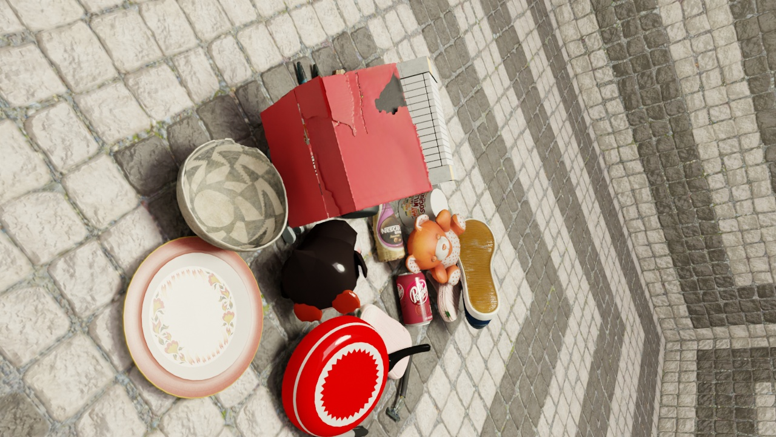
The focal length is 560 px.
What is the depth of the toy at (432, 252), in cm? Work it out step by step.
Edge pixels: (443, 209), (443, 283)
Actual span parallel to the image plane ≈ 16.1 cm
Span in the image = 283 - 209 = 74 px
Depth = focal length * actual span / span in the image = 560 * 16.1 / 74 = 121.8 cm
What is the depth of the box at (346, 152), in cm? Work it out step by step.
Edge pixels: (272, 161), (442, 117)
Actual span parallel to the image plane ≈ 27.7 cm
Span in the image = sqrt((442 - 272)^2 + (161 - 117)^2) = 176 px
Depth = focal length * actual span / span in the image = 560 * 27.7 / 176 = 88.1 cm
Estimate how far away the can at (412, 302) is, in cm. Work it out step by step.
Edge pixels: (409, 272), (419, 325)
Actual span parallel to the image plane ≈ 11.8 cm
Span in the image = sqrt((419 - 409)^2 + (325 - 272)^2) = 54 px
Depth = focal length * actual span / span in the image = 560 * 11.8 / 54 = 122.4 cm
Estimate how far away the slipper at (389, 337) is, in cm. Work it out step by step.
Edge pixels: (365, 303), (401, 377)
Actual span parallel to the image plane ≈ 16.3 cm
Span in the image = sqrt((401 - 365)^2 + (377 - 303)^2) = 82 px
Depth = focal length * actual span / span in the image = 560 * 16.3 / 82 = 111.3 cm
